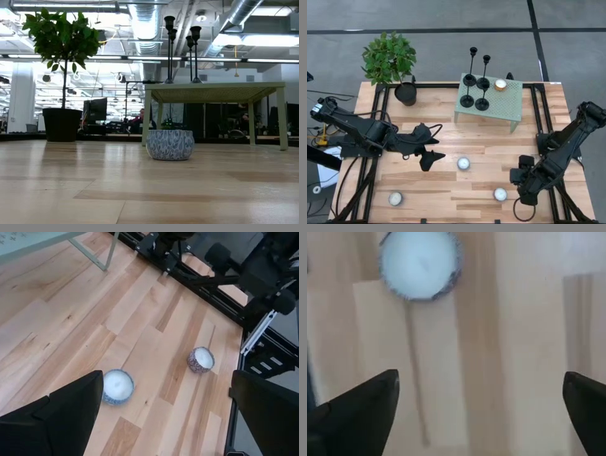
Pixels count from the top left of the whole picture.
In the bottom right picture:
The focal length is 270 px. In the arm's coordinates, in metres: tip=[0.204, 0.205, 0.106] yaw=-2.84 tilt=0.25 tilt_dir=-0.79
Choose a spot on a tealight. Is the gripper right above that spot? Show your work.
Tealight: pixel (419, 258)
Spot straight below the gripper: (485, 342)
Gap right in the image ~ -0.045 m
Gap up in the image ~ 0.061 m
Image right, in the arm's axes = (cos(yaw), sin(yaw)) = (cos(-2.84), sin(-2.84)) = (-0.955, -0.297)
Image up, in the arm's axes = (-sin(yaw), cos(yaw)) = (0.297, -0.955)
Move = gap right * image right + gap up * image up = -0.045 * (-0.955, -0.297) + 0.061 * (0.297, -0.955) = (0.061, -0.045) m
Goal = tip + move = (0.204, 0.205) + (0.061, -0.045) = (0.265, 0.160) m
Distance to move = sqrt(0.061**2 + (-0.045)**2) = 0.076 m
Lined up (within 0.02 m)? 0.076 >= 0.02, so no
